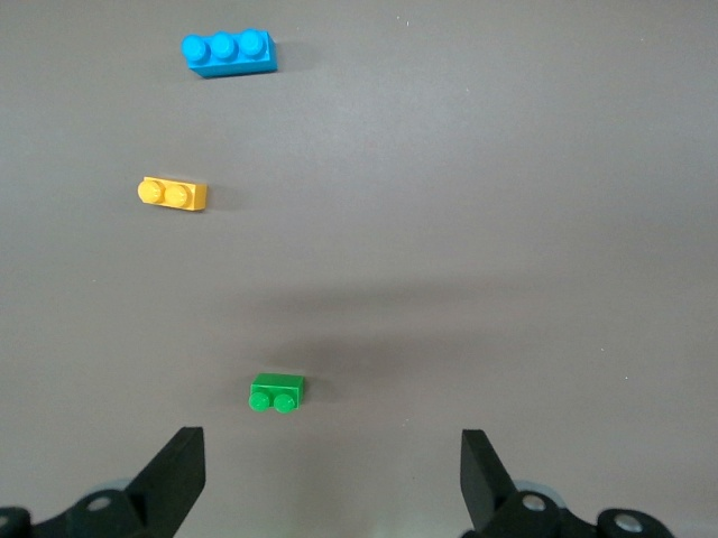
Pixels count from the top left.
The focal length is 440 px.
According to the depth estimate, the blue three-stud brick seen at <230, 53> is 471mm from the camera.
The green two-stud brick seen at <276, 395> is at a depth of 553mm.
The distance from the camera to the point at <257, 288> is 570mm.
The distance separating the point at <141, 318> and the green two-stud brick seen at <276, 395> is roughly 211mm.
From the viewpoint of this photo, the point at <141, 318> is 581mm away.
